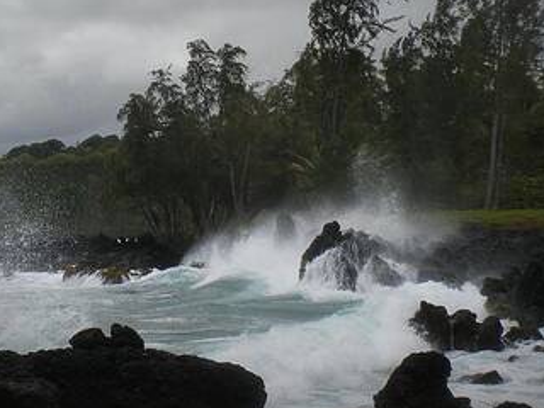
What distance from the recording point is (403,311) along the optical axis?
16.4 meters

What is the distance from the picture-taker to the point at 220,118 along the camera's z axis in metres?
40.1

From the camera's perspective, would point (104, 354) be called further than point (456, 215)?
No

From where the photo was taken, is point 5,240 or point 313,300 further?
point 5,240

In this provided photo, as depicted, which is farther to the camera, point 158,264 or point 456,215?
point 158,264

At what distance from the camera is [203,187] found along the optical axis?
42126 mm

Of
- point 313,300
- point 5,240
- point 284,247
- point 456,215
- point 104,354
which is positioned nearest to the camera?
point 104,354

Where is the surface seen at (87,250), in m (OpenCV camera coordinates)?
(-10.77, 2.75, 41.73)

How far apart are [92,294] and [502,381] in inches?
689

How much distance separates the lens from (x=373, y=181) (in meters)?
34.3

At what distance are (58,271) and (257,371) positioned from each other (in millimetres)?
28120

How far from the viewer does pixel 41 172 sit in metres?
75.8

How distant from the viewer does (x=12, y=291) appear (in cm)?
2686

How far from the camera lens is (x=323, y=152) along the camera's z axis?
34.3 m

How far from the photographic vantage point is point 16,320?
1372 centimetres

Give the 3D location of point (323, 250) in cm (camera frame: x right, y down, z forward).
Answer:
(173, 157, 2493)

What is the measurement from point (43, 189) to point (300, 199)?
146 ft

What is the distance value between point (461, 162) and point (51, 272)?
855 inches

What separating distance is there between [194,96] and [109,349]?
108ft

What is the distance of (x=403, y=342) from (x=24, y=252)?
38.3m

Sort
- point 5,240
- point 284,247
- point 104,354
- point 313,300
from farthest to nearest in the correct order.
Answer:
1. point 5,240
2. point 284,247
3. point 313,300
4. point 104,354

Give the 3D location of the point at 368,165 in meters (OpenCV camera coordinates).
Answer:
(4.45, -1.80, 34.40)

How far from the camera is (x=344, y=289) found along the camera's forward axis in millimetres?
23031
